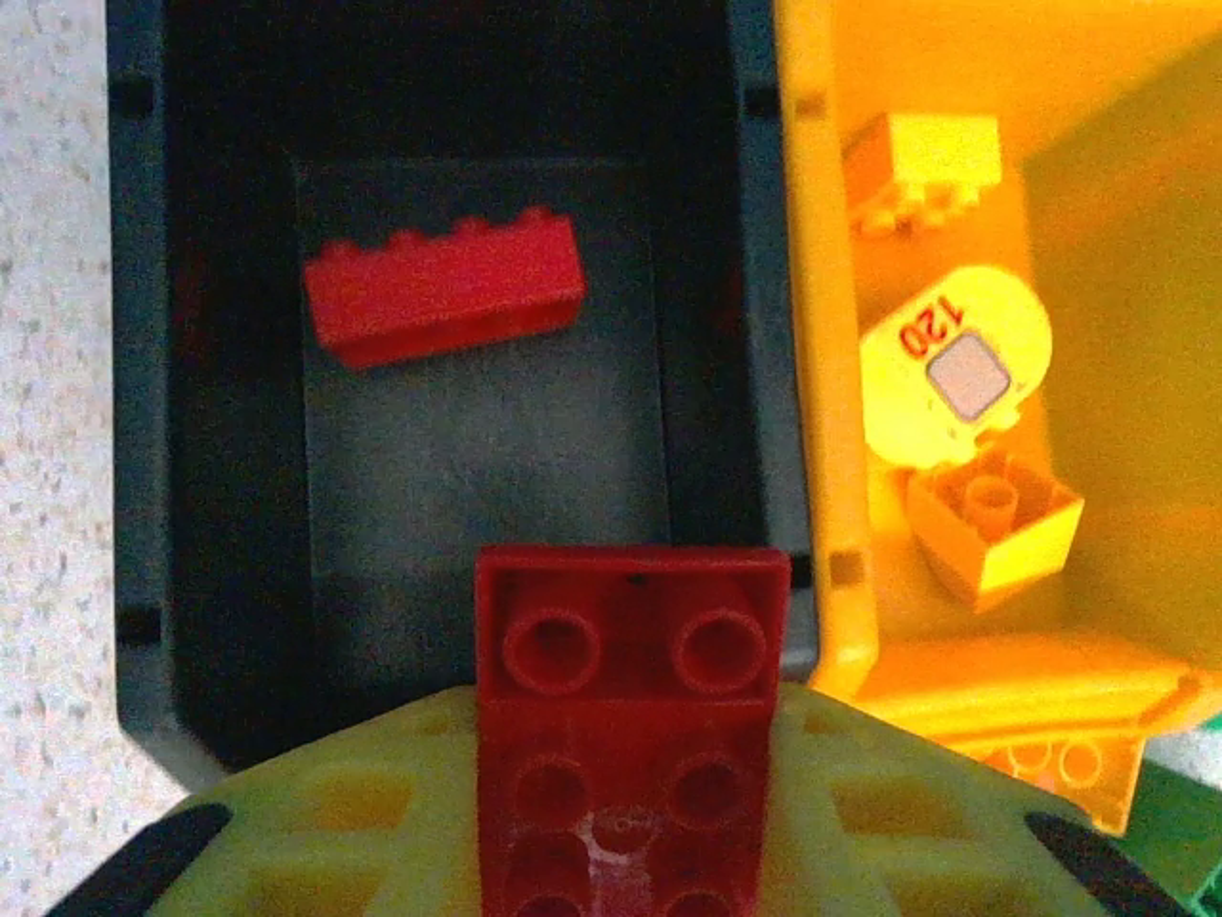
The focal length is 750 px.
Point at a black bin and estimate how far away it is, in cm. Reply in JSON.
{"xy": [144, 383], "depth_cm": 12.3}
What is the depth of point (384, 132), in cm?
19.0
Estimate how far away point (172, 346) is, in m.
0.126
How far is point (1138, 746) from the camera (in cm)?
20.5
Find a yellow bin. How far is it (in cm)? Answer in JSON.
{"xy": [825, 459], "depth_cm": 13.7}
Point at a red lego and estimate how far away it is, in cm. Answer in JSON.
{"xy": [631, 726], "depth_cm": 7.4}
